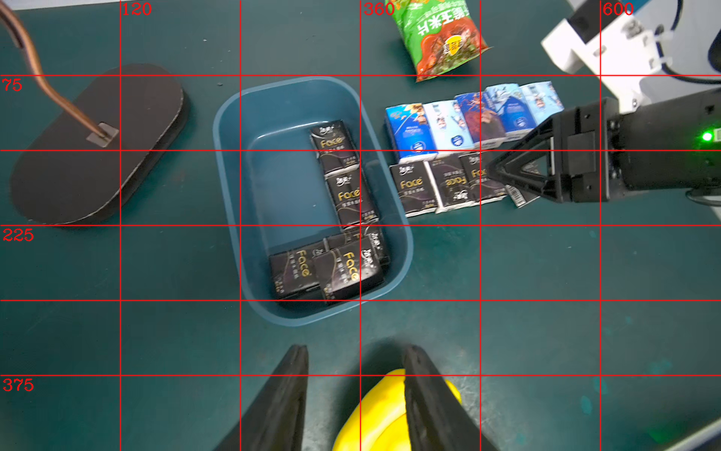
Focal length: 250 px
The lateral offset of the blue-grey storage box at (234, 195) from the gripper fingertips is 0.12 m left.
